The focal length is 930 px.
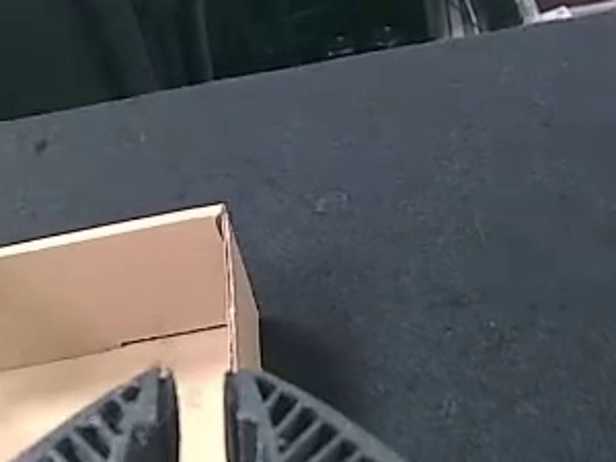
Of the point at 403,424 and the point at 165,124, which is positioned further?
the point at 165,124

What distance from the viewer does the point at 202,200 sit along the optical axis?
0.365m

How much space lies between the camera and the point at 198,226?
0.286m

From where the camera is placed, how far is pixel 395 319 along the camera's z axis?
30.2cm

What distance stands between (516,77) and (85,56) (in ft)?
0.971

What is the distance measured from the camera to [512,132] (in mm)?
354

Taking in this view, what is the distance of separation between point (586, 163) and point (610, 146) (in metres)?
0.012

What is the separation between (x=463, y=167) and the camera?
34.6 cm

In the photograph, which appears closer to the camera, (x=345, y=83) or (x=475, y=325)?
(x=475, y=325)

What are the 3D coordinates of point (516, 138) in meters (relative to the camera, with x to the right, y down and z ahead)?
(0.077, -0.034, 0.351)

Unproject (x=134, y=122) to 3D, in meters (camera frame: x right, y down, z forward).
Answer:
(-0.078, -0.049, 0.413)

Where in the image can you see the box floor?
(181, 358)

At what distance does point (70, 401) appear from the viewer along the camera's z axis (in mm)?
307

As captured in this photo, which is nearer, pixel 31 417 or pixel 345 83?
pixel 31 417

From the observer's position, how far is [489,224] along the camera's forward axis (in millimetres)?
323

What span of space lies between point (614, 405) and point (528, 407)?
0.075 ft

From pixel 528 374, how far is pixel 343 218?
0.094 meters

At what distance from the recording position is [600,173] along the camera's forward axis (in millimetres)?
329
